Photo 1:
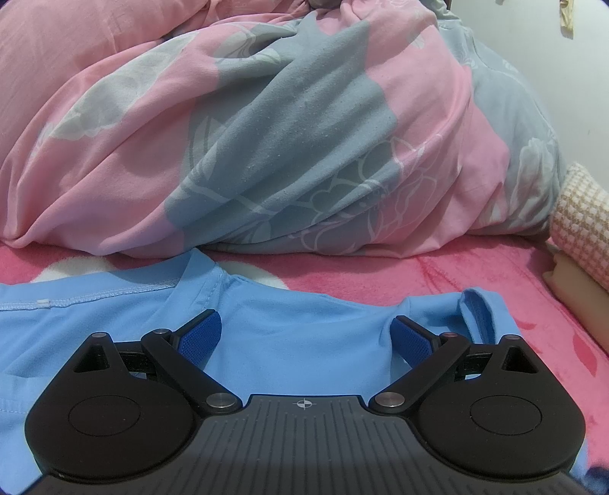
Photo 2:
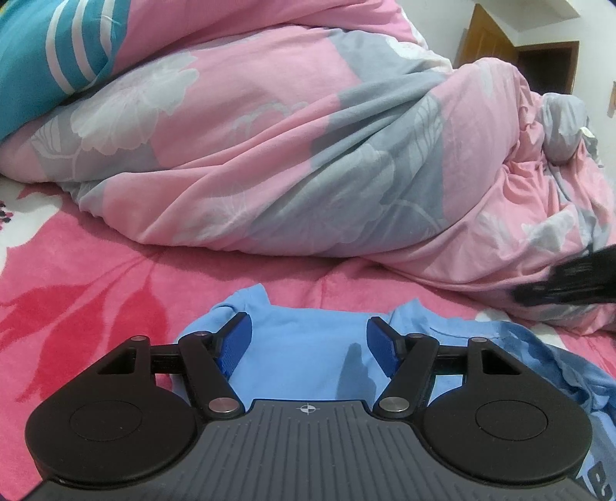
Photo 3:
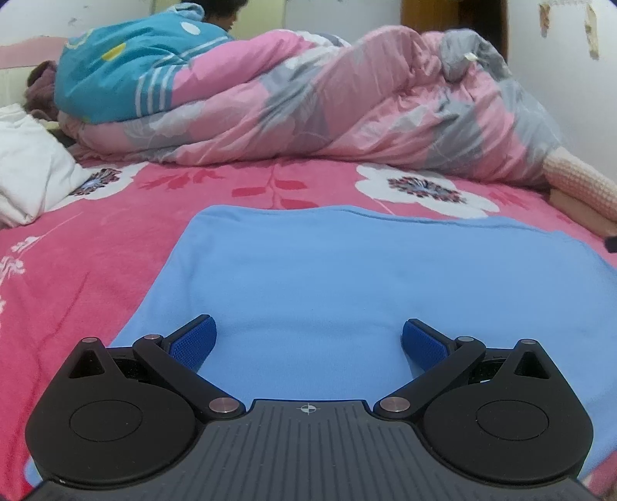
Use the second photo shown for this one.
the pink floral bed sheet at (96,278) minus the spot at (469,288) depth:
-10.7 centimeters.
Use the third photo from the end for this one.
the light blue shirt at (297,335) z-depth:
14.7 centimeters.
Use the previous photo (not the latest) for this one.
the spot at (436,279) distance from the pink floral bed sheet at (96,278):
29.5 centimeters.
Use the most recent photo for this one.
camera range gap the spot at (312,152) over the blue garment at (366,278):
34.2 centimeters.
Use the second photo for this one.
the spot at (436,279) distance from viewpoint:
27.1 centimeters.
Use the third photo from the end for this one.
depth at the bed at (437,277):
22.3 centimeters.
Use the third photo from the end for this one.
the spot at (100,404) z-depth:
5.1 centimeters.
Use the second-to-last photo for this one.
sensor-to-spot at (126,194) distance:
18.0 centimeters.
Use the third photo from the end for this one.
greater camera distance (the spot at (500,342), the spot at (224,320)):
The spot at (224,320).
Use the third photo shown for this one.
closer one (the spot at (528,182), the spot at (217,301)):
The spot at (217,301).
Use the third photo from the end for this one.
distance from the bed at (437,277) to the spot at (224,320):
17.4 centimeters.
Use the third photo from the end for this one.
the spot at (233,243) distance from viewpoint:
18.4 centimeters.
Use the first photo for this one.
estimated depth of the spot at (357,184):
17.2 centimeters.
